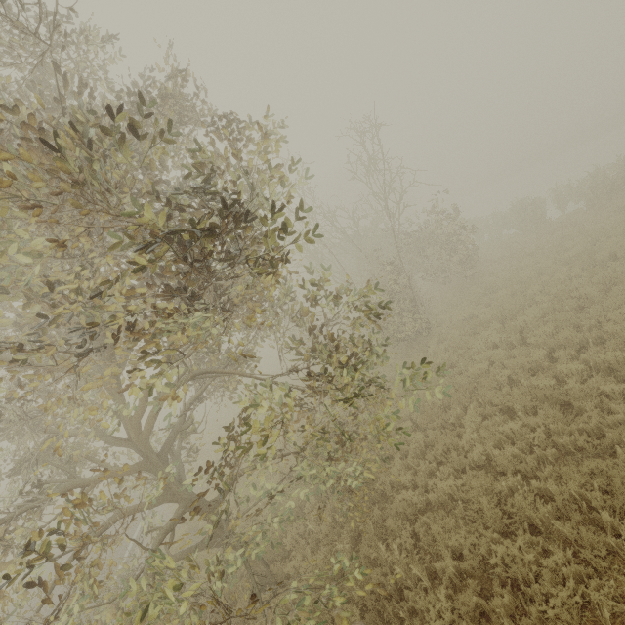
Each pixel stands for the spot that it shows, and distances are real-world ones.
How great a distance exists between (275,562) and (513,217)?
23.4 meters

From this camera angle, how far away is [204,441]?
19.2 m

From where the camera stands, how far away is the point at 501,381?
9.48 m

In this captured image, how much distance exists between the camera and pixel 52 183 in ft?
9.56

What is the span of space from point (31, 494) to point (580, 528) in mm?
9409

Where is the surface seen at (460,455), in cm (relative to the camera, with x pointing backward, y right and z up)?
(-776, 367, -355)

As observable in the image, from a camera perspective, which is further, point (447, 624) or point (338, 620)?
point (447, 624)

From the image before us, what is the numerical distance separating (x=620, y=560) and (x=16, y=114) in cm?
936

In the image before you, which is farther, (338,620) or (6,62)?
(6,62)

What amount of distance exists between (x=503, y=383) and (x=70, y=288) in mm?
10476

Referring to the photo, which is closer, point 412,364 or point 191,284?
point 191,284

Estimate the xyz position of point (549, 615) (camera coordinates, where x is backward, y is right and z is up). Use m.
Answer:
(-4.26, 3.23, -4.14)

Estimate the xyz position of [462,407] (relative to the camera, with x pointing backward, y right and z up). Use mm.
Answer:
(-9305, 4463, -2835)

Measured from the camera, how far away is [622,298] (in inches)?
376

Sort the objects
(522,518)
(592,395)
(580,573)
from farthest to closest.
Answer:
1. (592,395)
2. (522,518)
3. (580,573)

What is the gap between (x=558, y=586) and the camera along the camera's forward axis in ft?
15.4

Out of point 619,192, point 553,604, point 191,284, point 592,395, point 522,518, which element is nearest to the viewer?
point 191,284

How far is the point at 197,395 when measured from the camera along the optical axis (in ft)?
25.7

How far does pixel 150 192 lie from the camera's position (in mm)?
3203

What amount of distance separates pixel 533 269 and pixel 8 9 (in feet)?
59.2

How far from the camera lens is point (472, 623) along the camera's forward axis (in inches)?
196

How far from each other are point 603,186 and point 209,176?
23.1 meters

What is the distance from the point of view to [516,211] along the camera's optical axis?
2114 centimetres
